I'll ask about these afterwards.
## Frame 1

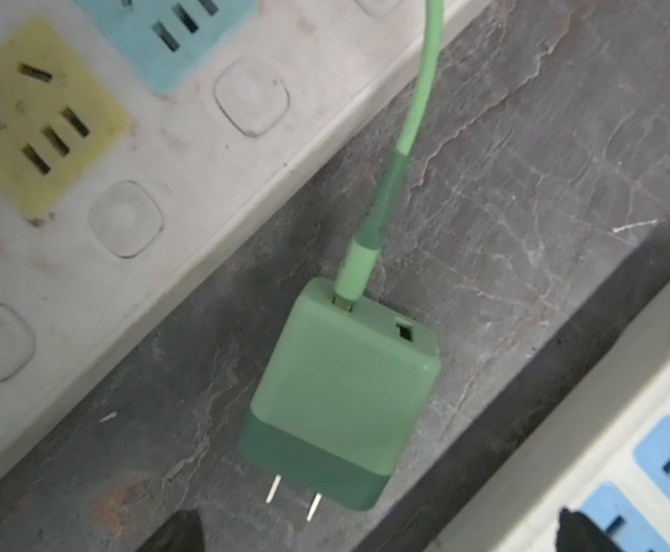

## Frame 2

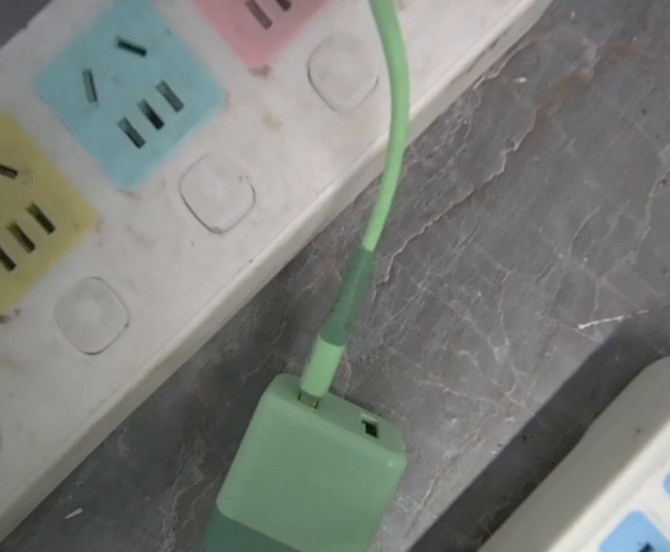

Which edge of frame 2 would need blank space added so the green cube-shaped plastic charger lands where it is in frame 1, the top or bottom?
Bottom.

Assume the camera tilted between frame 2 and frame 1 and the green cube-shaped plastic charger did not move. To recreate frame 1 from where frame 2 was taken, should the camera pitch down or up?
Down.

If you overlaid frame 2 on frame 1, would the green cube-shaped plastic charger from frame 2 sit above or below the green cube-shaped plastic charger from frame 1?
Below.

